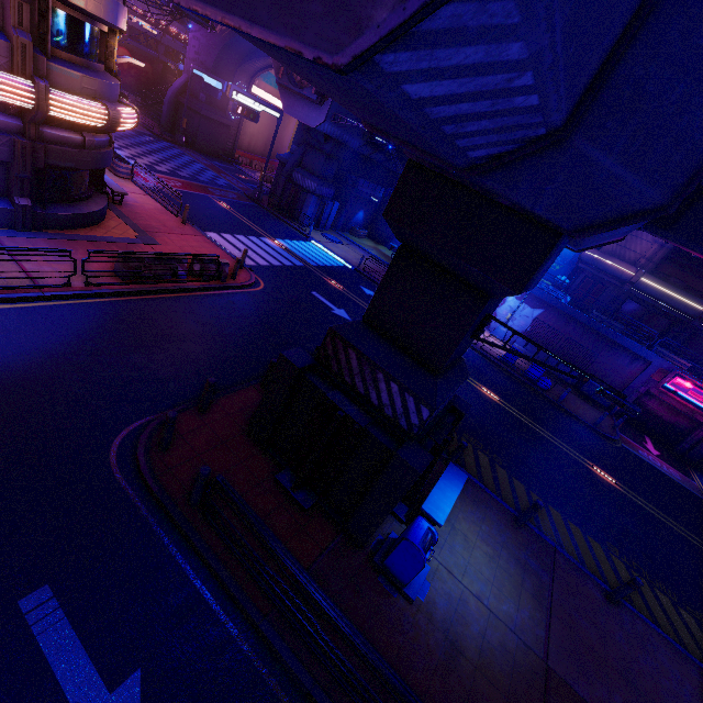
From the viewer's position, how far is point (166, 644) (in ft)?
17.8

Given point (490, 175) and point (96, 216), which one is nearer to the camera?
point (490, 175)

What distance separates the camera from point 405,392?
7.27 m

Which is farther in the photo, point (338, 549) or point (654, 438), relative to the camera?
point (654, 438)

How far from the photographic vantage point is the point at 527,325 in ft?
90.3

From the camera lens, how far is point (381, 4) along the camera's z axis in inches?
71.7

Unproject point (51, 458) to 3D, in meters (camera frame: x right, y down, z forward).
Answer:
(-5.90, 2.10, 6.90)

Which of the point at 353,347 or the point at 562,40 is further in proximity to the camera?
the point at 353,347

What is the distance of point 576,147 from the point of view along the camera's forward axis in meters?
3.97

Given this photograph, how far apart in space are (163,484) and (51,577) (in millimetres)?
2066

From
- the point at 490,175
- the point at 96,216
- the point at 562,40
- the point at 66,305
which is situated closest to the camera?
the point at 562,40

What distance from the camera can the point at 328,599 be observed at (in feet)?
18.2

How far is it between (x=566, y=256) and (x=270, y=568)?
152 feet

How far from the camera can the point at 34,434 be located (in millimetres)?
7137

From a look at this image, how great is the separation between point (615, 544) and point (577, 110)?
1478cm

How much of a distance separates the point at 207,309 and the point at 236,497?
9.25 metres

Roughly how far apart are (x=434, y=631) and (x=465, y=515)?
359 cm

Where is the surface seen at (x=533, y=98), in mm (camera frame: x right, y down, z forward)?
(1548, -2155, 2992)

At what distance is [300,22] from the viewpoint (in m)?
2.08

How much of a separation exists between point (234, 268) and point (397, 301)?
1099 centimetres

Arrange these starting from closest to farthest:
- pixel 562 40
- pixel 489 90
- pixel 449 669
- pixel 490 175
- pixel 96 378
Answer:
pixel 562 40, pixel 489 90, pixel 490 175, pixel 449 669, pixel 96 378

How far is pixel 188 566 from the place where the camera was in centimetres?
641

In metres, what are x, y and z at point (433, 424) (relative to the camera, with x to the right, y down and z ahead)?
(1.94, 1.73, 8.32)
